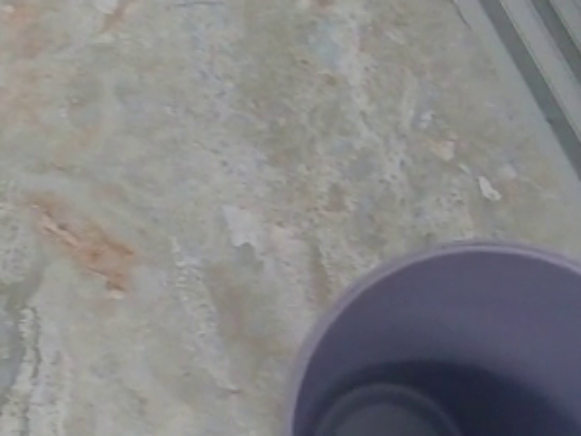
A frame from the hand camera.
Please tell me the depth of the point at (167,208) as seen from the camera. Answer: 30.1 centimetres
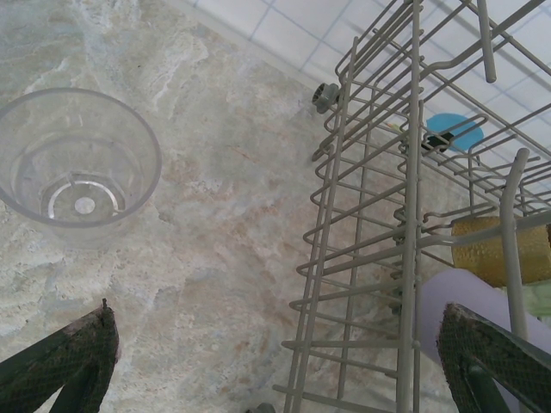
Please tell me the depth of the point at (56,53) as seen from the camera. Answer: 28.6 centimetres
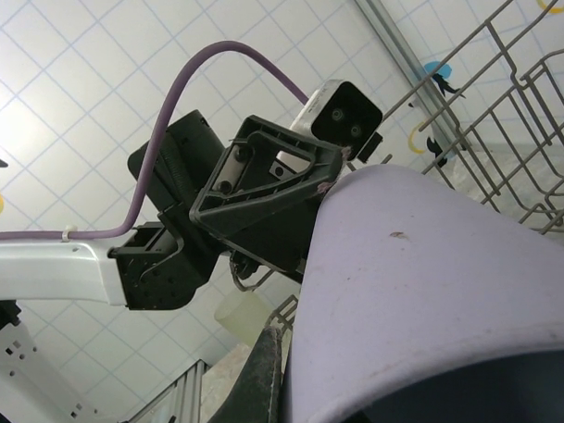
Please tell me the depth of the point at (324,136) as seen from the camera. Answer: 23.8 centimetres
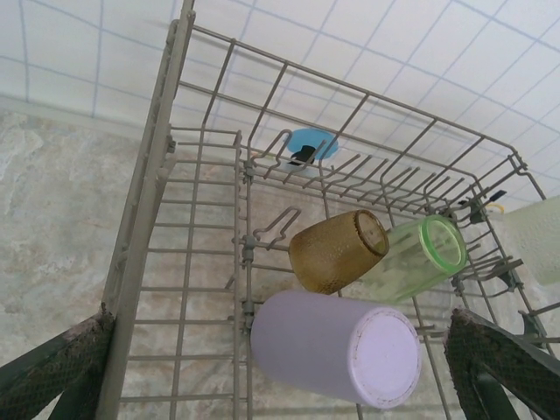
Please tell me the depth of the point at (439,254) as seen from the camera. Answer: 34.0 centimetres
